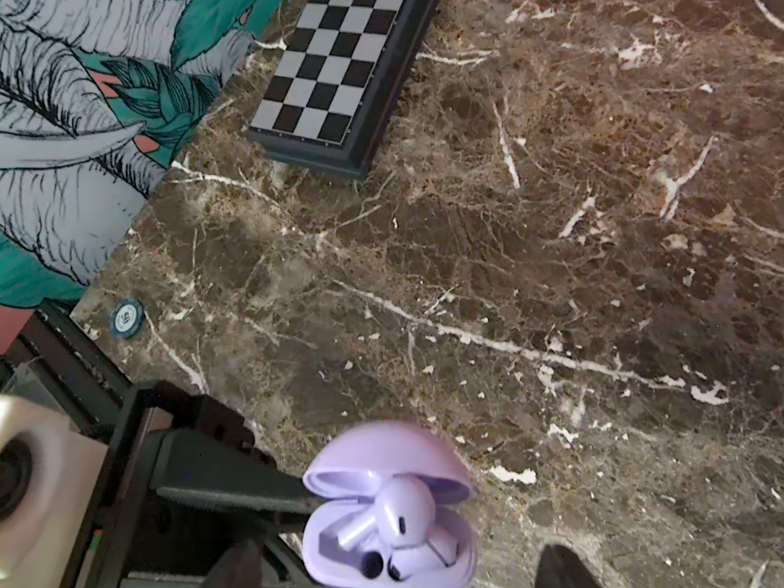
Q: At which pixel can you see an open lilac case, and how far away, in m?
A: (x=392, y=519), 0.139 m
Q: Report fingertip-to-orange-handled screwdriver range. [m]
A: I don't see the orange-handled screwdriver anywhere in the frame.
